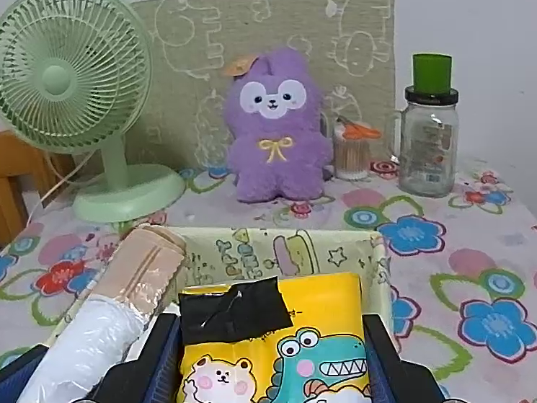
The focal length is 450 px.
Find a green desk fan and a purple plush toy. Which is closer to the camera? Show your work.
Green desk fan: pixel (69, 59), depth ≈ 44.3 cm
Purple plush toy: pixel (277, 153), depth ≈ 57.0 cm
Comparison: 44.3 < 57.0
Closer to the camera: green desk fan
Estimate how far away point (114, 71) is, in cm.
46.2
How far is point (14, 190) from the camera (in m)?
0.755
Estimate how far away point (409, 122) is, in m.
0.550
